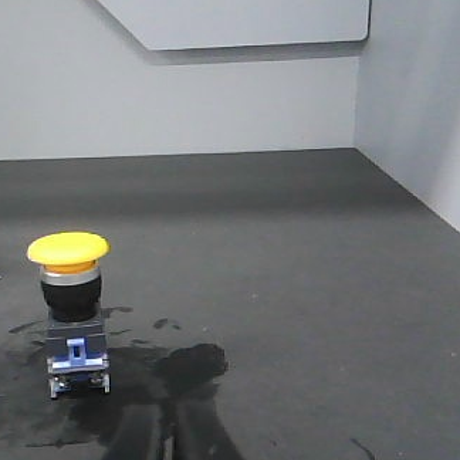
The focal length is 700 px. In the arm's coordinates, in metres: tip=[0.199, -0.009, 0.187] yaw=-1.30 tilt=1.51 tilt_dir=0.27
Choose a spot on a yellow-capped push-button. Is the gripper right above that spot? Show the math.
Yellow-capped push-button: pixel (68, 252)
Spot straight below the gripper: below the picture
Error right in the picture ≈ -0.045 m
Error up in the picture ≈ 0.213 m
Picture right, in the arm's axes = (cos(yaw), sin(yaw)) = (cos(-1.30), sin(-1.30)) = (0.267, -0.964)
Picture up, in the arm's axes = (-sin(yaw), cos(yaw)) = (0.964, 0.267)
Move = error right * picture right + error up * picture up = -0.045 * (0.267, -0.964) + 0.213 * (0.964, 0.267) = (0.193, 0.100) m
Goal = tip + move = (0.199, -0.009) + (0.193, 0.100) = (0.392, 0.091) m
Length of the move = sqrt(0.193^2 + 0.100^2) = 0.217 m
Lined up (within 0.02 m)? 0.217 >= 0.02, so no
